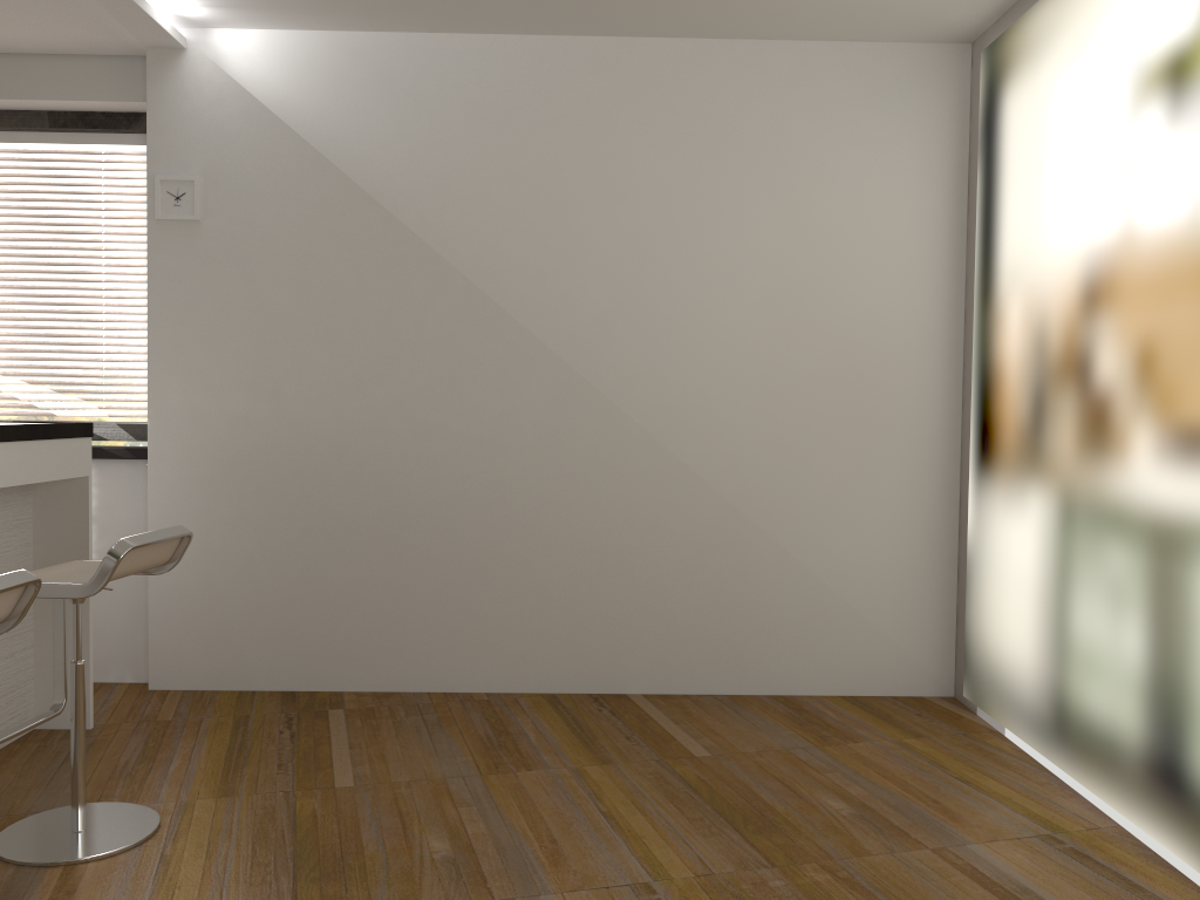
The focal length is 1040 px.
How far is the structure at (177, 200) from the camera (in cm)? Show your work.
Opposite edges: (154, 196), (200, 196)
Actual size ≈ 19.0 cm
Apparent size = 200 - 154 = 46 px
Distance = focal length × actual size / apparent size = 1040 × 19.0 / 46 = 429.6 cm
